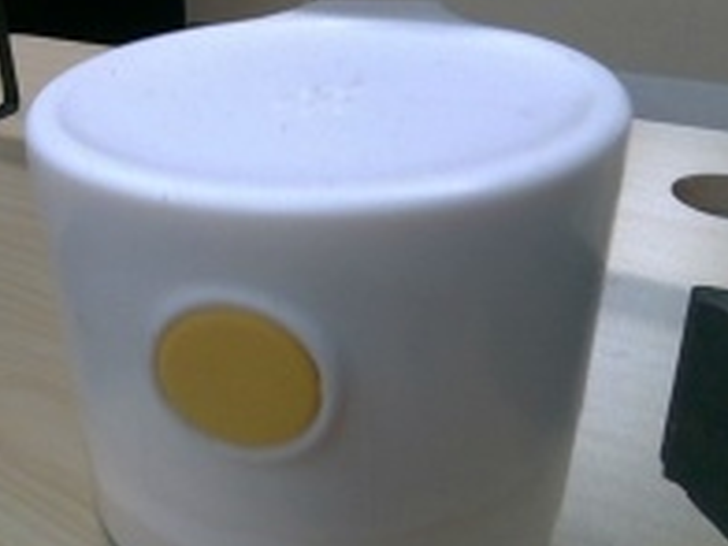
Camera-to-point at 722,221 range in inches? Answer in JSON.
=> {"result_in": 14.3}
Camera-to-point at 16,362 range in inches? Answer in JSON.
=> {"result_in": 9.9}
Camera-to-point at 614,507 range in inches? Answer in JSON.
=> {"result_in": 8.5}
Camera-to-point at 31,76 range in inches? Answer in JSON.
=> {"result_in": 19.9}
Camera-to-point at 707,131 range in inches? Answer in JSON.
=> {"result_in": 17.8}
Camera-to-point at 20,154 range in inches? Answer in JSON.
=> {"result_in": 15.5}
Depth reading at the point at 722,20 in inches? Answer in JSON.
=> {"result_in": 56.1}
